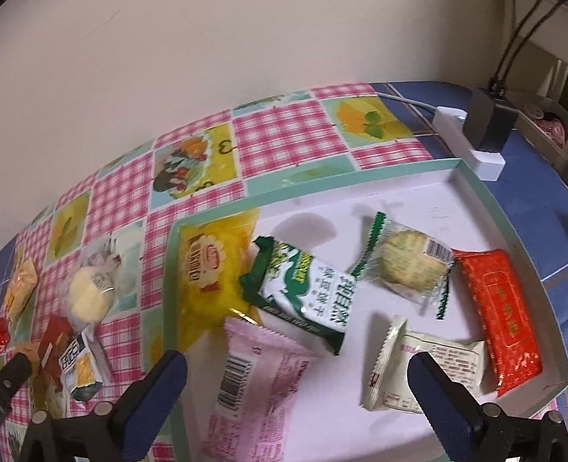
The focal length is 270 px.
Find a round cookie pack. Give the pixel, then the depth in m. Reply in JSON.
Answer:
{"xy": [409, 264], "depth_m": 0.174}

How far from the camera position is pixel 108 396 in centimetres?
17.5

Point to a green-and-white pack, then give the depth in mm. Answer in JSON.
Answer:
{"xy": [308, 290], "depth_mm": 159}

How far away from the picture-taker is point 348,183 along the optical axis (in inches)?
9.27

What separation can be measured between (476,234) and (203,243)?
0.235 metres

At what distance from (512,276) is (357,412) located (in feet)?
0.550

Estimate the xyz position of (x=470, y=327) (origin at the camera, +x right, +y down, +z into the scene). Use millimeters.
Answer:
(141, 67, 155)

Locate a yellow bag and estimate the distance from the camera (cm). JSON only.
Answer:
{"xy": [208, 268], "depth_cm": 17.5}

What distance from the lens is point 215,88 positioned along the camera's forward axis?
358mm

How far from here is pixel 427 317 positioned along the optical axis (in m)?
0.168

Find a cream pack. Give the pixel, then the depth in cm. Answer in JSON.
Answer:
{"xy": [441, 353], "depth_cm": 13.5}

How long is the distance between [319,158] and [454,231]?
16.2 cm

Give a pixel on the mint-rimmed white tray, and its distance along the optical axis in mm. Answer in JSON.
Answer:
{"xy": [520, 247], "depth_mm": 157}

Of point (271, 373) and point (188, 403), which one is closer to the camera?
point (271, 373)

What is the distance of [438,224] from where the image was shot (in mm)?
213

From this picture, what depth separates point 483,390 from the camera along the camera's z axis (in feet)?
0.410

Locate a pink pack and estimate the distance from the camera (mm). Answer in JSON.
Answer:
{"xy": [258, 407], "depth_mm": 122}

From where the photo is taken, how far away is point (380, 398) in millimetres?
134

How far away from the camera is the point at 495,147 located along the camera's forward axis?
216 mm

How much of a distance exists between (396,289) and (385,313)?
2.0 centimetres

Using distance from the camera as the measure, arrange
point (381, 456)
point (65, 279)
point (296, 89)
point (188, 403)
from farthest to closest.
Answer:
point (296, 89) > point (65, 279) > point (188, 403) > point (381, 456)

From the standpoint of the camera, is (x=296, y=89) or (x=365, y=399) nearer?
(x=365, y=399)

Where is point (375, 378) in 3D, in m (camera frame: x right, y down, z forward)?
(0.059, 0.093, 0.145)
